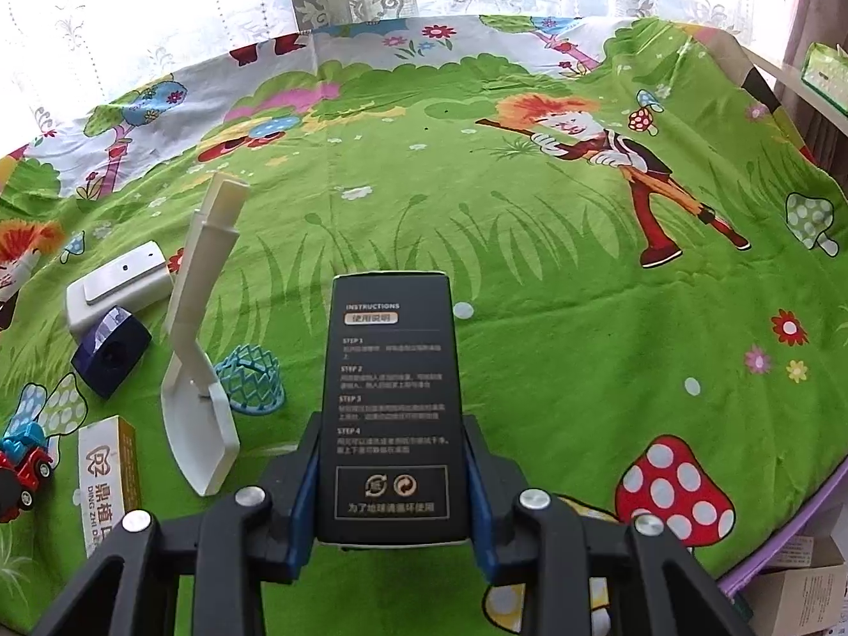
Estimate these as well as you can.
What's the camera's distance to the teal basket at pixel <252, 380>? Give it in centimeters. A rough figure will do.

Roughly 15 cm.

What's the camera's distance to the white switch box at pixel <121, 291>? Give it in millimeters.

Roughly 207 mm.

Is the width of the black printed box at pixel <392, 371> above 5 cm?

No.

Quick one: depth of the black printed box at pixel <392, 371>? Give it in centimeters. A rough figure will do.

Roughly 11 cm.

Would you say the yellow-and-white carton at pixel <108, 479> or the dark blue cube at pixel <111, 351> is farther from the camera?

The dark blue cube.

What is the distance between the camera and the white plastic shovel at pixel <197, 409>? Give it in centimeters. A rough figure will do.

Roughly 15 cm.

